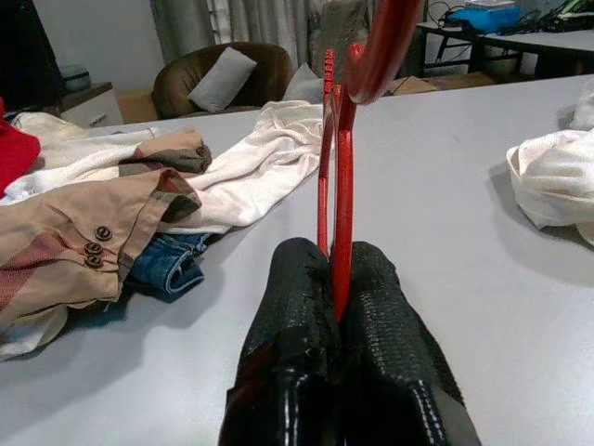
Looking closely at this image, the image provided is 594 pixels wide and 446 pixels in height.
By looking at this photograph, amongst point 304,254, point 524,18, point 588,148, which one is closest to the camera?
point 304,254

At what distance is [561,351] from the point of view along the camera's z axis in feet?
0.642

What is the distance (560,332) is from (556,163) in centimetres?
13.9

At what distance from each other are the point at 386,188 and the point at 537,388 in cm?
23.4

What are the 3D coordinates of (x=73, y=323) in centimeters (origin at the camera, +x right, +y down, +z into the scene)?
(-15.2, 7.1, 25.8)

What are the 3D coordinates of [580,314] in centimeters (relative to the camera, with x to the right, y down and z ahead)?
(16.4, 5.4, 21.6)

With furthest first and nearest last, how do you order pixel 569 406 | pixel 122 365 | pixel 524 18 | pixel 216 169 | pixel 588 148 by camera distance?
pixel 524 18
pixel 216 169
pixel 588 148
pixel 122 365
pixel 569 406

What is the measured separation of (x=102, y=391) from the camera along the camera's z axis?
207 millimetres

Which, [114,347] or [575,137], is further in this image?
[575,137]

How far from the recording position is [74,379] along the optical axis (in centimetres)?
21.7

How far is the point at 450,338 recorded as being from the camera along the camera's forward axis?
211 mm

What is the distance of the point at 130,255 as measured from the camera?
246mm

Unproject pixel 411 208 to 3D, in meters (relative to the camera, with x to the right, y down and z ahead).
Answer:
(0.105, -0.011, 0.342)

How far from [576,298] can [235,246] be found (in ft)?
0.791

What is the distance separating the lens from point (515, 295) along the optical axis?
0.235 m

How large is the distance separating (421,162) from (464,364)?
0.279 m

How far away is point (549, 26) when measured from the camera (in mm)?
1216

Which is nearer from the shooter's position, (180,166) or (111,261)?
(111,261)

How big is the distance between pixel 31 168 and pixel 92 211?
179mm

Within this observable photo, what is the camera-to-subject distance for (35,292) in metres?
0.205

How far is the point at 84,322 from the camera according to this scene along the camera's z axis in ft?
0.841

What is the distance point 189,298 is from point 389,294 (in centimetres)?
22.2

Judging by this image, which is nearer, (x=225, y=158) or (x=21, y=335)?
(x=21, y=335)
